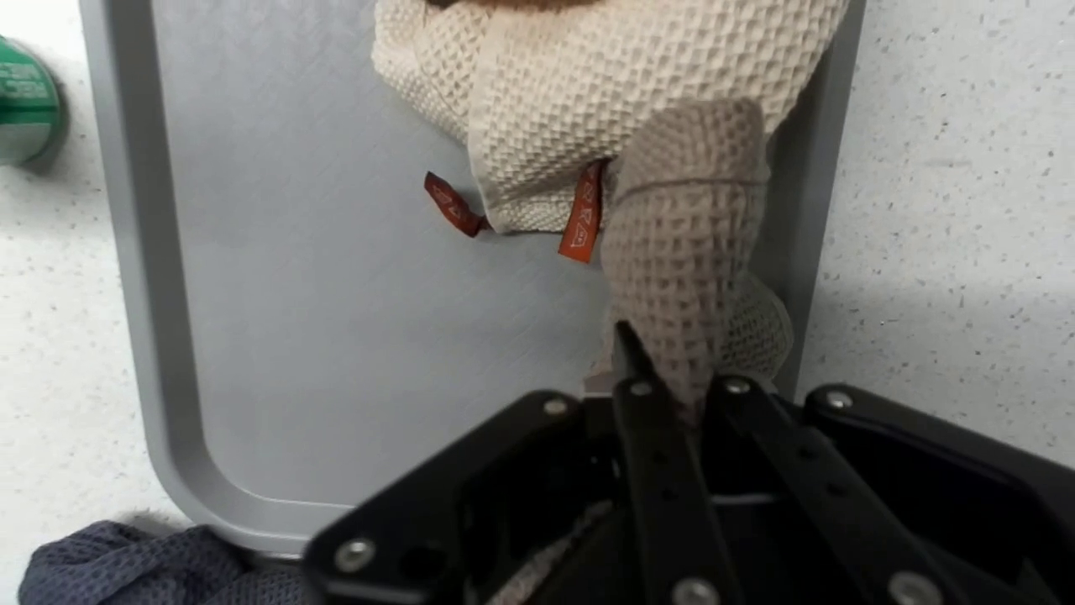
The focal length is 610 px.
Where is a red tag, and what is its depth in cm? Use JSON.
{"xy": [468, 221], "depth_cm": 26.9}
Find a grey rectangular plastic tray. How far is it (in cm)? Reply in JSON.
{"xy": [345, 328], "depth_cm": 29.4}
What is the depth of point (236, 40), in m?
0.26
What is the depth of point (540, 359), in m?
0.29
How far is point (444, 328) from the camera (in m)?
0.29
